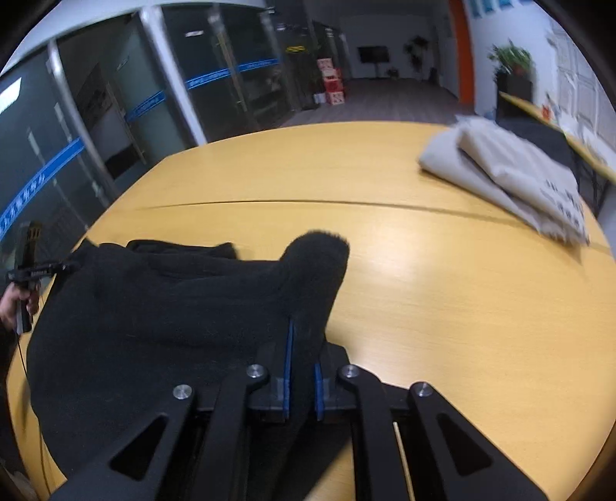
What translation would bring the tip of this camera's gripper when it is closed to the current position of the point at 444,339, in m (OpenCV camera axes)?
(0.124, 0.030, 0.042)

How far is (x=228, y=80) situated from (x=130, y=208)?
8.697 ft

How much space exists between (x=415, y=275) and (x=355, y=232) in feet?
0.314

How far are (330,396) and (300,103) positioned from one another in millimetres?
4771

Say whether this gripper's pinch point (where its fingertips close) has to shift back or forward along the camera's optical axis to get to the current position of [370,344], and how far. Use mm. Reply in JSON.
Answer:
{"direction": "forward", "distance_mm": 59}

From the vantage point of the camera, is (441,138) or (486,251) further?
(441,138)

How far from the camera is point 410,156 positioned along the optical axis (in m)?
0.393

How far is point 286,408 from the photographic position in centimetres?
6.5

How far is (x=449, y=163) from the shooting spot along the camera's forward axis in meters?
0.298

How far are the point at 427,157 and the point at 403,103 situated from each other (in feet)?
14.090

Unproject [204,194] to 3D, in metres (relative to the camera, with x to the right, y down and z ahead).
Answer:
(-0.210, -0.149, 0.477)

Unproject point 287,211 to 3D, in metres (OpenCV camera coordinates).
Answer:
(-0.019, -0.076, 0.350)

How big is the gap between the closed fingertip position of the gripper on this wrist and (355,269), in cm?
13.5

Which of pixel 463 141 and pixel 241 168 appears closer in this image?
pixel 463 141

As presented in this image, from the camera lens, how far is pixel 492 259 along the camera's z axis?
0.207 metres

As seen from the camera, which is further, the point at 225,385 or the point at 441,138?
the point at 441,138

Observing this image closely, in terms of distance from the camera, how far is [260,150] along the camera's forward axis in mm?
571

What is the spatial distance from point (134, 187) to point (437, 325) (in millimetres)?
1035

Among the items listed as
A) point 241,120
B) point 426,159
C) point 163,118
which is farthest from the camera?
point 241,120

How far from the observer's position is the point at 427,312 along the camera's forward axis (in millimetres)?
192

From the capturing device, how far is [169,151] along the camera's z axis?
6.991 feet

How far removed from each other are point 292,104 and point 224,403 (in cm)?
462.7

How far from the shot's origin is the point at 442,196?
0.297 meters

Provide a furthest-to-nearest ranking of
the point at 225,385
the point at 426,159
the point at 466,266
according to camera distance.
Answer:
the point at 426,159
the point at 466,266
the point at 225,385

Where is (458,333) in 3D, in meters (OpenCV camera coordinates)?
(0.141, 0.063, 0.170)

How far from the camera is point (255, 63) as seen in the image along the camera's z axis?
2.522m

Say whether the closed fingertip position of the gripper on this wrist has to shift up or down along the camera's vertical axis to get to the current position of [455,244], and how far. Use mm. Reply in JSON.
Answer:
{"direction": "up", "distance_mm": 57}
